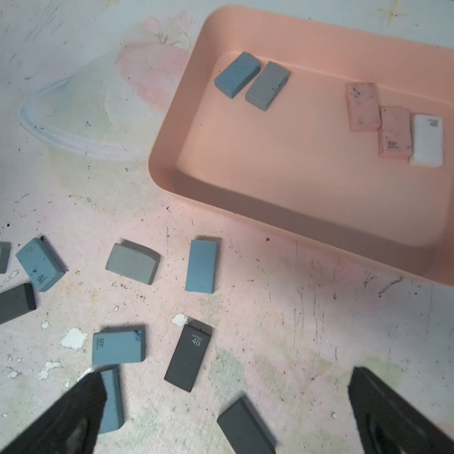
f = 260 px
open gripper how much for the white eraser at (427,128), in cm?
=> 2.8
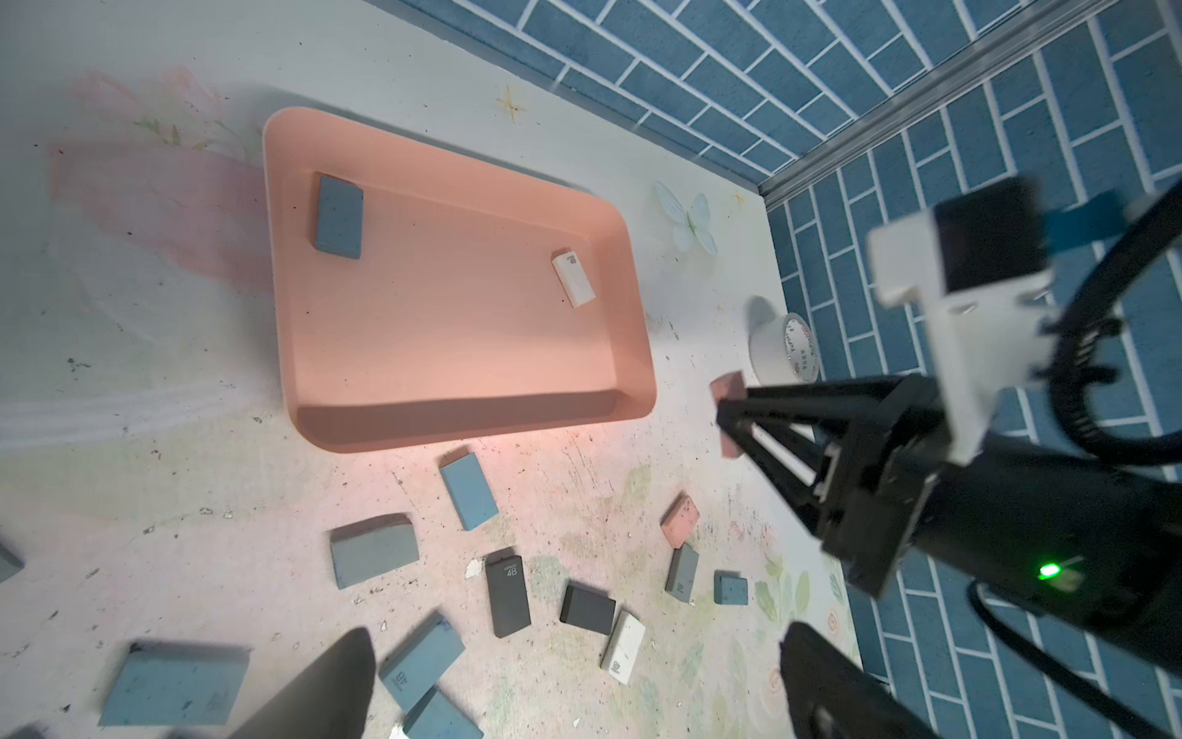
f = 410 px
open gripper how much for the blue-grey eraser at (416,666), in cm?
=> 2.9
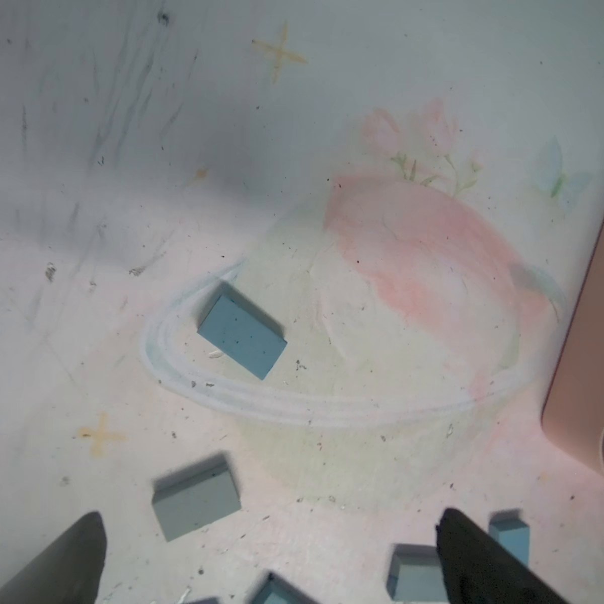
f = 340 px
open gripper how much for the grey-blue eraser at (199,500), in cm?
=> 2.7
